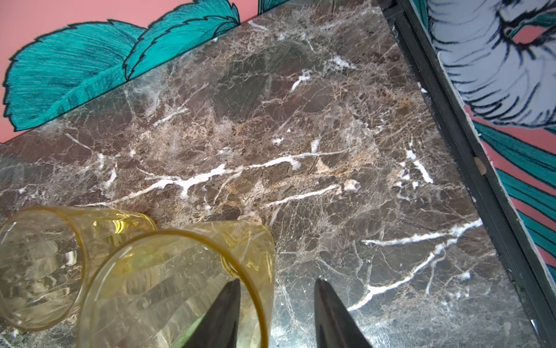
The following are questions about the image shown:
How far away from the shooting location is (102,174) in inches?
9.61

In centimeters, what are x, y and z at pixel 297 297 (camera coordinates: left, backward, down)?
(-2.3, -20.9, 11.8)

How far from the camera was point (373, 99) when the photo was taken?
8.44 inches

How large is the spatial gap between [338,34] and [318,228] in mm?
206

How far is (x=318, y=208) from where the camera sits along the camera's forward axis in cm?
21.3

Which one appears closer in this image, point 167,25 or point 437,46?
point 167,25

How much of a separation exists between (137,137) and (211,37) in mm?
148

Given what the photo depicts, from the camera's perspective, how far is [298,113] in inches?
8.76

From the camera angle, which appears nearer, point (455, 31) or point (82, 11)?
point (82, 11)

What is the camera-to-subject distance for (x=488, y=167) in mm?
241

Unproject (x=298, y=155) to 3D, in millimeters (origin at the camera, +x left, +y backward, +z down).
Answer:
(-26, -219, -26)

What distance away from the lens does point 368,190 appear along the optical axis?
0.684 ft

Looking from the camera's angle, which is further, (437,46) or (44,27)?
(437,46)

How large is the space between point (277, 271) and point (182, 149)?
0.564 feet

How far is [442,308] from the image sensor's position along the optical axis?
193 millimetres

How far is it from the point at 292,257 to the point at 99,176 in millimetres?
255

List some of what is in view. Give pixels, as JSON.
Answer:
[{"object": "tall yellow glass", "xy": [180, 286]}]

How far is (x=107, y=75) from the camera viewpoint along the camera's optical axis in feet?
0.814
